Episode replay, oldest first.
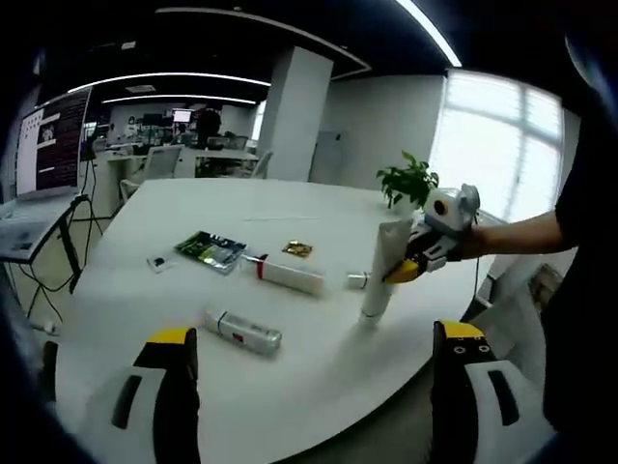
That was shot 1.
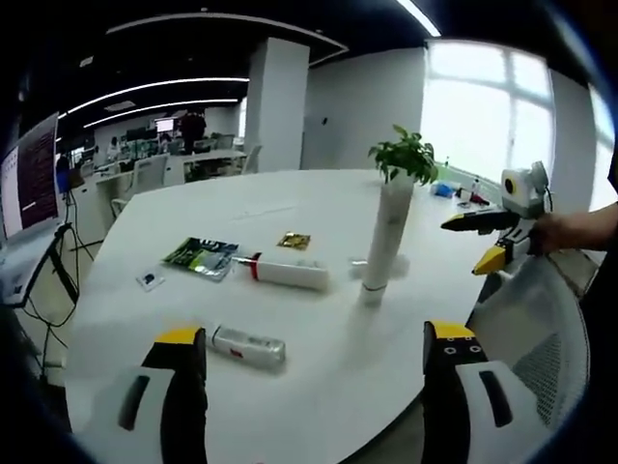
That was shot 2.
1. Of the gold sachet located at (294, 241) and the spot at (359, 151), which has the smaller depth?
gold sachet located at (294, 241)
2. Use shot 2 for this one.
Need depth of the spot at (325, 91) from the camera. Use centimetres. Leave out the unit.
322.9
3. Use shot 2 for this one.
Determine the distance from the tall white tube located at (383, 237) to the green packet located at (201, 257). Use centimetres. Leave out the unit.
34.1
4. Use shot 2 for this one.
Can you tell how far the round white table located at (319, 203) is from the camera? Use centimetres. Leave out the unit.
72.7
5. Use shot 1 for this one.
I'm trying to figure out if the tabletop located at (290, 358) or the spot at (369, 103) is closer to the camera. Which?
tabletop located at (290, 358)
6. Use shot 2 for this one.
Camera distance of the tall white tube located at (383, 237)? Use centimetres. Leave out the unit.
25.1
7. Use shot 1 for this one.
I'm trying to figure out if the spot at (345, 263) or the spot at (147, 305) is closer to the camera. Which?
spot at (147, 305)
